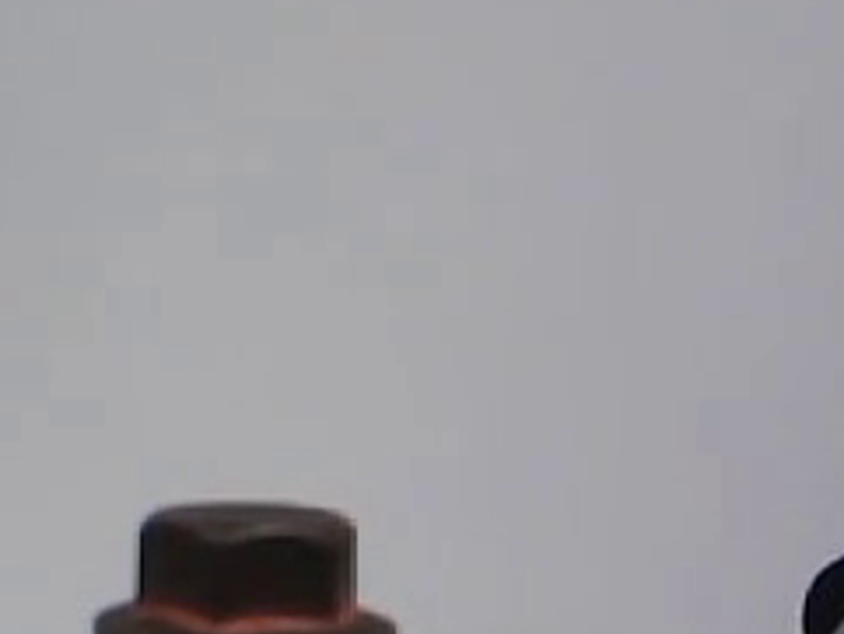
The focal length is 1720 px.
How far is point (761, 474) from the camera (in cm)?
64.5
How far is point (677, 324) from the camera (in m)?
0.657
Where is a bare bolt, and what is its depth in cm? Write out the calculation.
Position in the image: (243, 572)
Endpoints: (141, 570), (351, 570)
Size in pixels = 351 - 141 = 210 px
Real size ≈ 1.4 cm
Depth = focal length * real size / size in pixels = 1720 * 1.4 / 210 = 11.5 cm
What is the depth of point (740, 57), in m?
0.638
